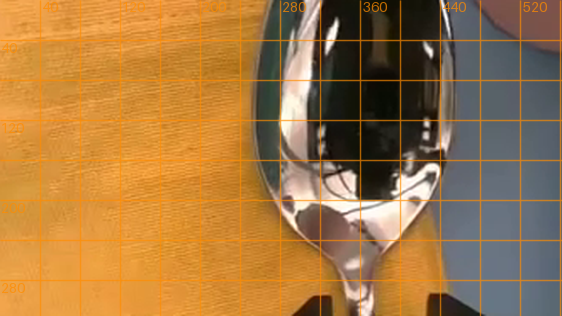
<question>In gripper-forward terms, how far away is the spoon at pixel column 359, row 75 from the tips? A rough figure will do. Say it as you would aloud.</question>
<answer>One centimetre</answer>
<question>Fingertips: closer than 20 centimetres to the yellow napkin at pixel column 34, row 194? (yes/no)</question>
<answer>Yes</answer>
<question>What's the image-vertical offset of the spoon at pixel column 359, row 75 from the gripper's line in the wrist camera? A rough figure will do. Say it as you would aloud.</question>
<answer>Up: five centimetres</answer>
